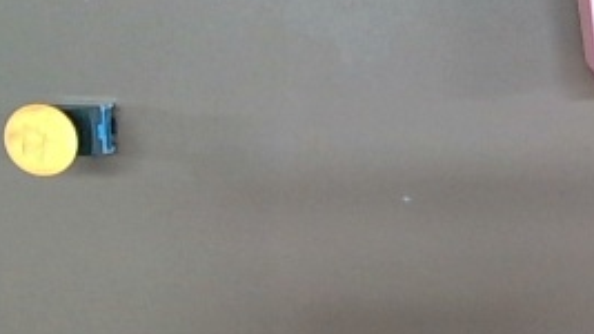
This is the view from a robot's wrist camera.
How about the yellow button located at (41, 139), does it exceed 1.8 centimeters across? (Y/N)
Y
